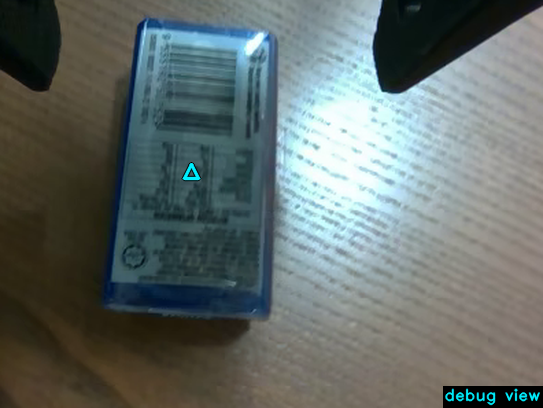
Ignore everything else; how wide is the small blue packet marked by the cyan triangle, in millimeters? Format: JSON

{"result_mm": 39}

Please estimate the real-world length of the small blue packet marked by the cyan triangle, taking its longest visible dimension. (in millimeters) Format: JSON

{"result_mm": 76}

